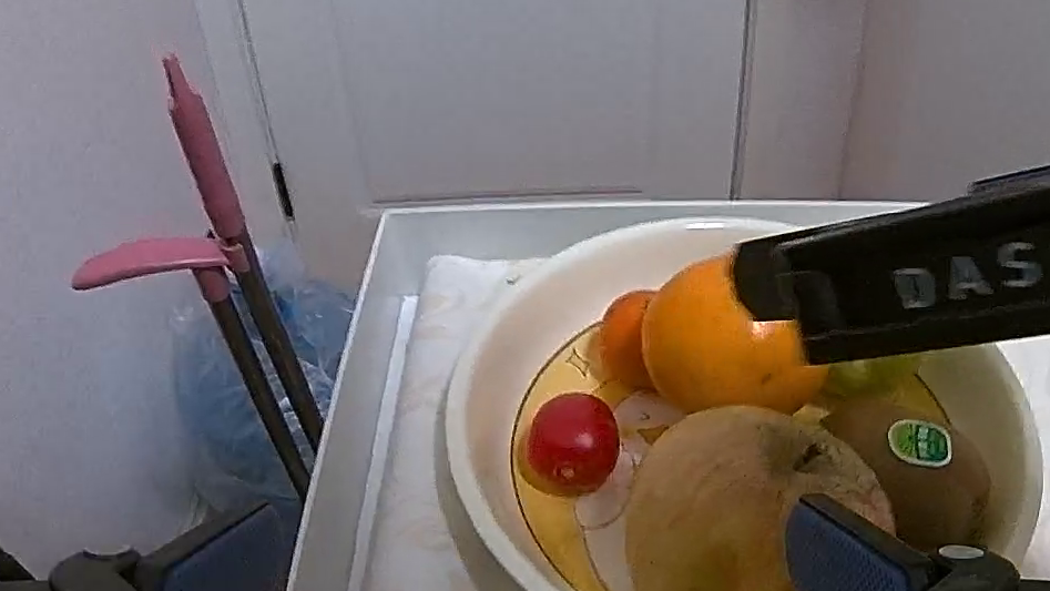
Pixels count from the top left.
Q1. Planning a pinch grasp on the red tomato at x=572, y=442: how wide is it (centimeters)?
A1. 3 centimeters

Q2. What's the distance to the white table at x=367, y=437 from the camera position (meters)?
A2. 0.27 meters

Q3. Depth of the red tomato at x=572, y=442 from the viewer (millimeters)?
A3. 257 millimeters

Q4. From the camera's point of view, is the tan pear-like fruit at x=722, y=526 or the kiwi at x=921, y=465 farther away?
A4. the kiwi

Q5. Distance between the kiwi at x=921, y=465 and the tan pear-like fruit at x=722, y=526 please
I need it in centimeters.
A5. 8 centimeters

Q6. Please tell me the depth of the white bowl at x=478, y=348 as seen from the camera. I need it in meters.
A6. 0.28 meters

